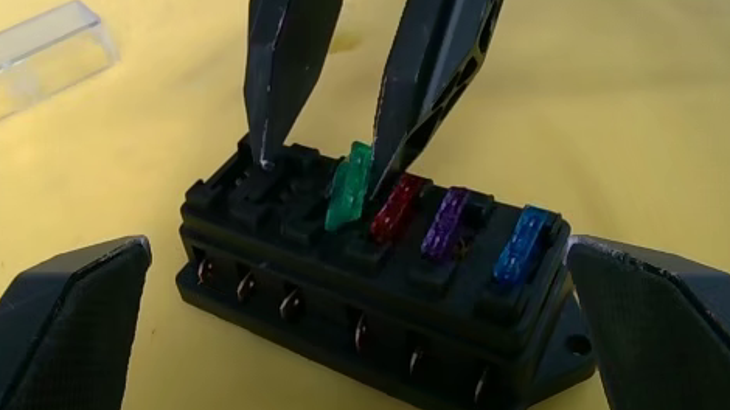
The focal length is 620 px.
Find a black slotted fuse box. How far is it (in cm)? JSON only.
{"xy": [471, 345], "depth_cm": 12.2}
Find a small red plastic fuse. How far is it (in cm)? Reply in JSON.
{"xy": [390, 218], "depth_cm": 14.0}
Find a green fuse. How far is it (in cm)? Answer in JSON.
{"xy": [350, 182], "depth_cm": 14.7}
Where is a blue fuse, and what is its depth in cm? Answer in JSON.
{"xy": [514, 260], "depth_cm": 12.3}
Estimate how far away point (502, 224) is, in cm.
13.8
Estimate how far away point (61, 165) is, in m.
0.24
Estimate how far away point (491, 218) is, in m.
0.14
